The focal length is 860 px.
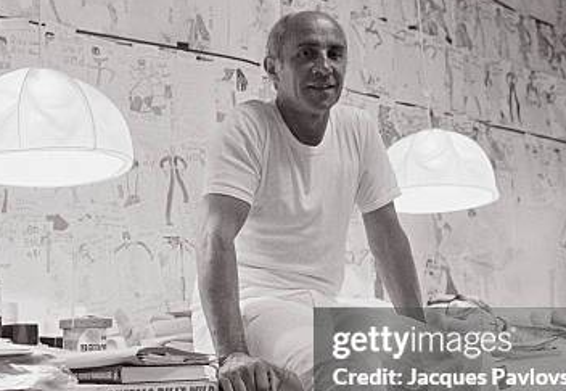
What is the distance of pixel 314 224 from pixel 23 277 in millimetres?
961

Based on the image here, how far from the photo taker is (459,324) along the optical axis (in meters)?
2.21

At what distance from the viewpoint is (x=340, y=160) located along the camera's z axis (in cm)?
227

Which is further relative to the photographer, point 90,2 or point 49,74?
point 90,2

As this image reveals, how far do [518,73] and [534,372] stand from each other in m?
2.41

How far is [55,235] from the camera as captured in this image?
265cm

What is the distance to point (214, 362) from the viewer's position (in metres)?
1.78

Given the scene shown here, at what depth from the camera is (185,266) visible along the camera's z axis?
2.96 meters

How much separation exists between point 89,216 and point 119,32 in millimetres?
657

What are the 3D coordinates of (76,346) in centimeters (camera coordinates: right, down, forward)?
(-58, 42, 236)

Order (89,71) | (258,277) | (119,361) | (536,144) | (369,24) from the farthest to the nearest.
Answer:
(536,144), (369,24), (89,71), (258,277), (119,361)

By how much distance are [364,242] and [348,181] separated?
1268 mm

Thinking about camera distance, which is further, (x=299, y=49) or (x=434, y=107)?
(x=434, y=107)

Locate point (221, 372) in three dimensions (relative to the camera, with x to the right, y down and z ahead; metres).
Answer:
(-0.12, 0.35, 1.70)

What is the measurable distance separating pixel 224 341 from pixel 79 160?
82 cm

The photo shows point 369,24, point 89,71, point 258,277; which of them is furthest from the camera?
point 369,24

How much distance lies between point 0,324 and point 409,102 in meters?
2.27

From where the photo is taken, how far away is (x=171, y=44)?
3079mm

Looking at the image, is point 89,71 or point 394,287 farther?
point 89,71

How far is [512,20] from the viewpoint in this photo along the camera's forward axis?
4.62m

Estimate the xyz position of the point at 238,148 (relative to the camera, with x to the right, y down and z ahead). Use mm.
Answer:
(-107, -111, 2073)

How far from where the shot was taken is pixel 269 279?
211 centimetres

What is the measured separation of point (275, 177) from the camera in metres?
2.15
